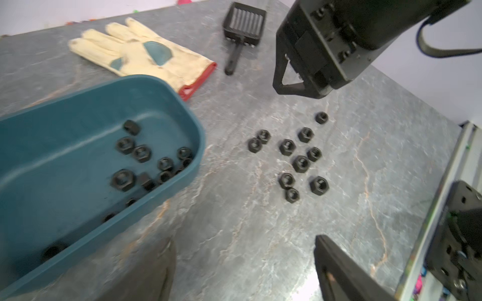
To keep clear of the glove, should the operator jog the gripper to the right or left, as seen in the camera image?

Right

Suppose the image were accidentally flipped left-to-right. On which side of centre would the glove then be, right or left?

Right

